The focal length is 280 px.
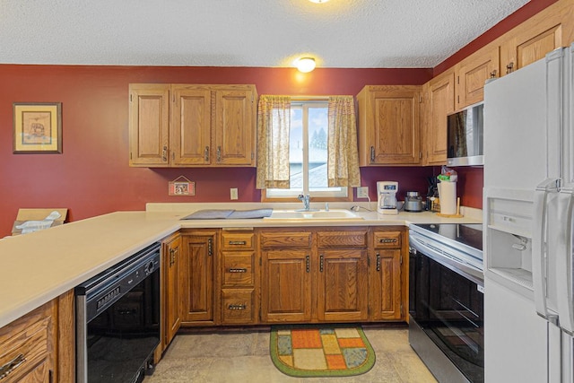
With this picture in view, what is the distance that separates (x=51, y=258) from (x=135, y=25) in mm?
1781

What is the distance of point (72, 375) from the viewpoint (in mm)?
1030

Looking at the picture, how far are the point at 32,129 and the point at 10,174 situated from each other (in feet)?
1.64

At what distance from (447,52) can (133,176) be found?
3265 mm

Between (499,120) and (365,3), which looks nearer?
(499,120)

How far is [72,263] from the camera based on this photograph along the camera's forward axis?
1.14 meters

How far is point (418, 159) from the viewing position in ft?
8.52

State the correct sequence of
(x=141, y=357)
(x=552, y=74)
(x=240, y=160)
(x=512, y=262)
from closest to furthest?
1. (x=552, y=74)
2. (x=512, y=262)
3. (x=141, y=357)
4. (x=240, y=160)

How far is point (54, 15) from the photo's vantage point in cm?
197

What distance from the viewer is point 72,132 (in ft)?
9.21

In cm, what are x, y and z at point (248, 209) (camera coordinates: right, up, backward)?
(-39, -18, -286)

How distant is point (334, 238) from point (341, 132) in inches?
44.6

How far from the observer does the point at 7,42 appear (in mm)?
2346

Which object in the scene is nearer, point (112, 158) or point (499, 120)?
point (499, 120)

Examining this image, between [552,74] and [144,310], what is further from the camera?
[144,310]

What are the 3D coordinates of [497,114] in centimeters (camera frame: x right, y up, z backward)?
(86, 31, -114)

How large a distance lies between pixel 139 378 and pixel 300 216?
5.54ft

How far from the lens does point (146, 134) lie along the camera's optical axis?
2.48 m

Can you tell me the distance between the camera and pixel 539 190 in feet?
2.85

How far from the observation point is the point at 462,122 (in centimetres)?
199

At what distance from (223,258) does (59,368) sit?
1.26 metres

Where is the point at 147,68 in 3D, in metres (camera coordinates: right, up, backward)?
(-1.40, 1.23, -2.80)

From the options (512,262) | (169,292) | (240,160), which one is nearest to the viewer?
(512,262)
